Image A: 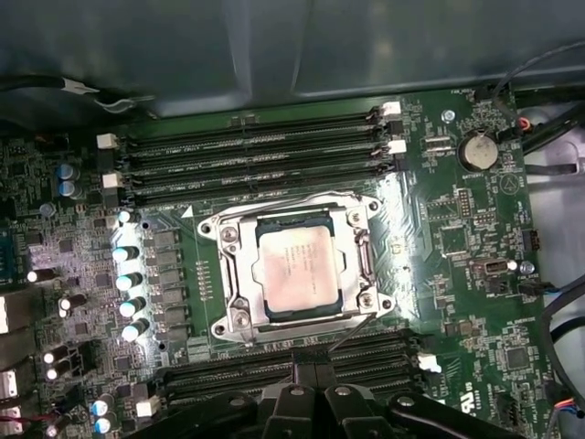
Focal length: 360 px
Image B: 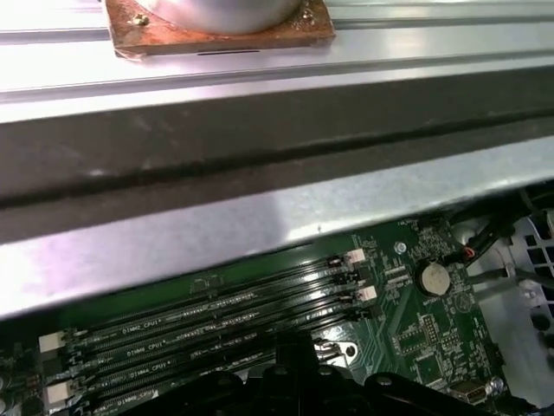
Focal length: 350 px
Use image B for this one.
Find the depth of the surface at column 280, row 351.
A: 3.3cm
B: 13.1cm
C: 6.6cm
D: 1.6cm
B
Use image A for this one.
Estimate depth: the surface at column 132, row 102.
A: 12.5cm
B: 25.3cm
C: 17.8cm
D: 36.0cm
C
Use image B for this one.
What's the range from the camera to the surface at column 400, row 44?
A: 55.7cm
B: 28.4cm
B
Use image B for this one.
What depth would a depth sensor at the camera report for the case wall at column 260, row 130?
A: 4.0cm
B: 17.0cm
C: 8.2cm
A
